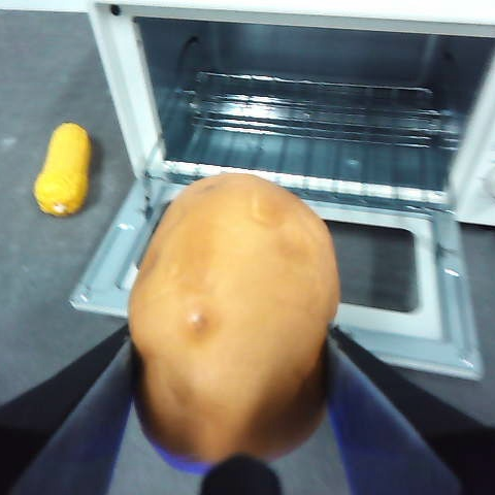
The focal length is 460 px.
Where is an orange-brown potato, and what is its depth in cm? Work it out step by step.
Pixel: (234, 298)
Edge pixels: (213, 461), (251, 175)
Size in the image = √((251 - 213)² + (461 - 175)²) = 289 px
Physical size ≈ 7.2 cm
Depth = focal length × physical size / size in the image = 460 × 7.2 / 289 = 11.5 cm
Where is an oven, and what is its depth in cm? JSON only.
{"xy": [404, 116], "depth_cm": 50.0}
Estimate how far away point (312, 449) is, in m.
0.32
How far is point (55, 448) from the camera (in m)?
0.08
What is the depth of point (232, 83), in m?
0.55
